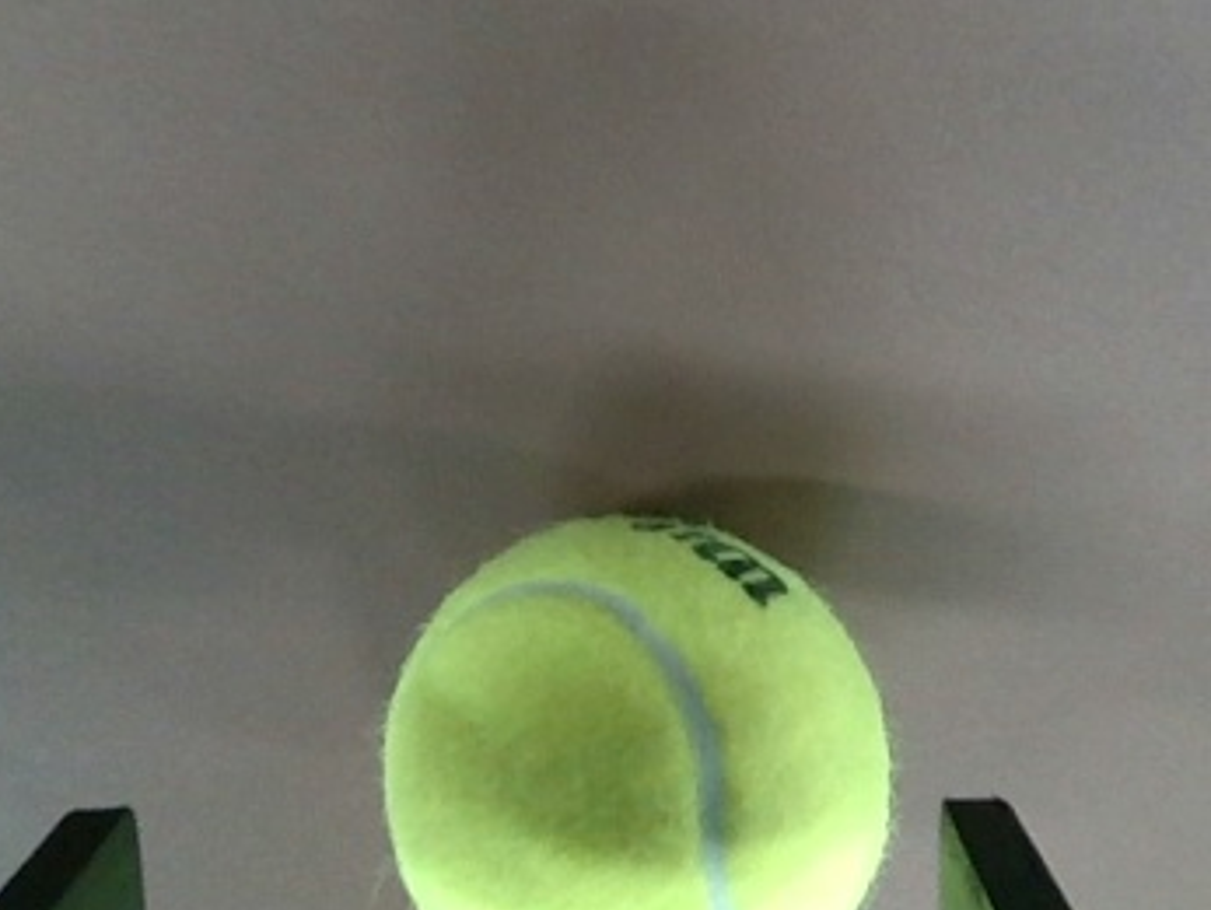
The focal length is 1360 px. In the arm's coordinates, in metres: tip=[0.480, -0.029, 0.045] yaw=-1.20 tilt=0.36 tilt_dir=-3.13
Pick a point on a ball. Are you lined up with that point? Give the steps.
Ball: at (642, 771)
Spot straight below the gripper: (542, 827)
Offset right in the image ≈ 0.012 m
Offset up in the image ≈ 0.012 m
Image right, in the arm's axes = (cos(yaw), sin(yaw)) = (cos(-1.20), sin(-1.20)) = (0.362, -0.932)
Image up, in the arm's axes = (-sin(yaw), cos(yaw)) = (0.932, 0.362)
Move = offset right × image right + offset up × image up = 0.012 × (0.362, -0.932) + 0.012 × (0.932, 0.362) = (0.016, -0.007) m
Goal = tip + move = (0.480, -0.029) + (0.016, -0.007) = (0.496, -0.036) m
Length of the move = √(0.016² + (-0.007)²) = 0.017 m
Lined up (within 0.02 m)? 0.017 < 0.02, so yes
